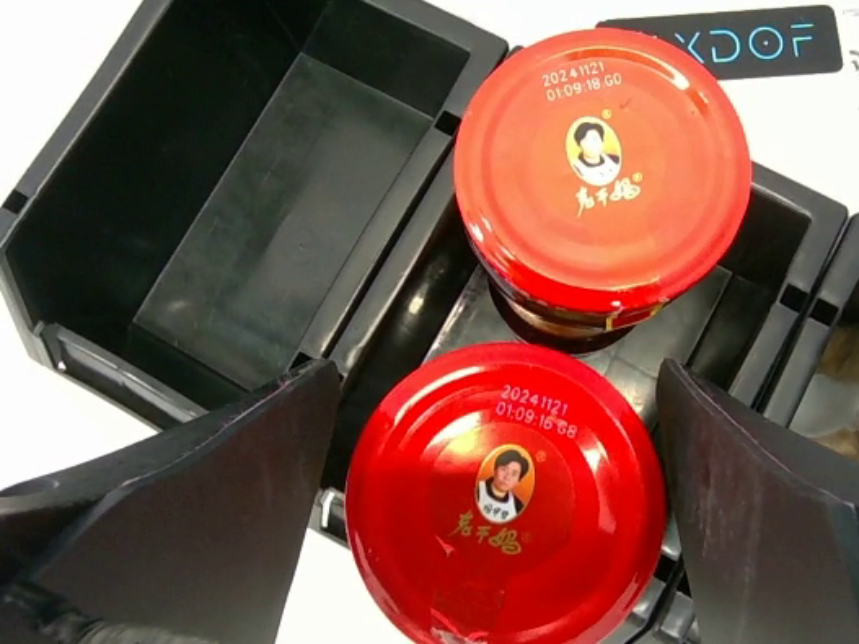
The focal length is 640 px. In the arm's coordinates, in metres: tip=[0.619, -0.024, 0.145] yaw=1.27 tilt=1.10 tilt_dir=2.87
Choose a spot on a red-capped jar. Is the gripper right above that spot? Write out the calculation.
Red-capped jar: at (509, 501)
Where the gripper would land: (495, 379)
Offset right in the image ≈ 0.005 m
Offset up in the image ≈ -0.027 m
Image right, in the arm's axes = (cos(yaw), sin(yaw)) = (cos(1.27), sin(1.27)) = (0.296, 0.955)
Image up, in the arm's axes = (-sin(yaw), cos(yaw)) = (-0.955, 0.296)
Move = offset right × image right + offset up × image up = 0.005 × (0.296, 0.955) + (-0.027) × (-0.955, 0.296) = (0.027, -0.003) m
New position = tip + move = (0.619, -0.024) + (0.027, -0.003) = (0.646, -0.027) m
Distance to move = √(0.027² + (-0.003)²) = 0.027 m
Lined up (within 0.02 m)? 0.027 ≥ 0.02, so no
